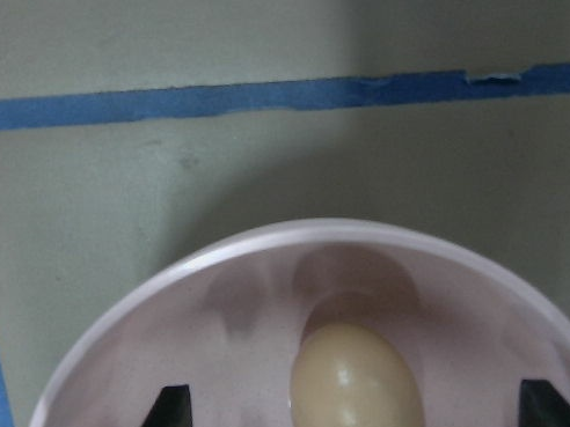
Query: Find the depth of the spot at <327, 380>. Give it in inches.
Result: 6.6 in
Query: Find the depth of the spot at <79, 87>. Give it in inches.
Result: 7.0 in
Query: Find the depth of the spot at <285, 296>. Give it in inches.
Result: 7.3 in
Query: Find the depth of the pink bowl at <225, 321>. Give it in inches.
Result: 7.2 in
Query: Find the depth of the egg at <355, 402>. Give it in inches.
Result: 6.6 in
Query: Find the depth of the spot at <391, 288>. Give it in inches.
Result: 7.2 in
